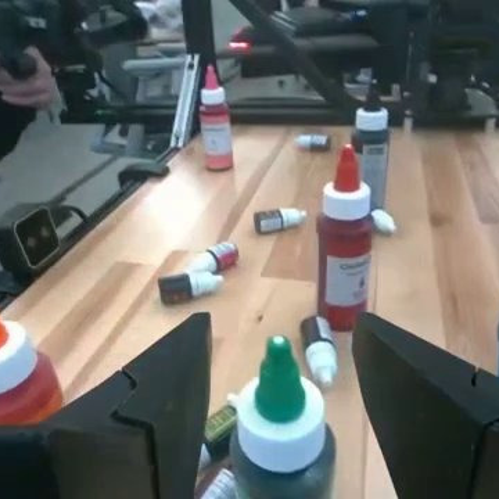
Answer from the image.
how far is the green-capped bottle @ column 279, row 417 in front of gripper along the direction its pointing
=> 9 mm
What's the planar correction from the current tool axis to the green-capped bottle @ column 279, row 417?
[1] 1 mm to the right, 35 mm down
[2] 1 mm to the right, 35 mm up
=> 1
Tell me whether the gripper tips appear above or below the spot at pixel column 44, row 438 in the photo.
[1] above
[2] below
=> 1
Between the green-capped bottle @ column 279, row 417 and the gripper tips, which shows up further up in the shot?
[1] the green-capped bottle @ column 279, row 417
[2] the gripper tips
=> 2
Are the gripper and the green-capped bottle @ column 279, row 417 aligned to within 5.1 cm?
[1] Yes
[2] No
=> 1
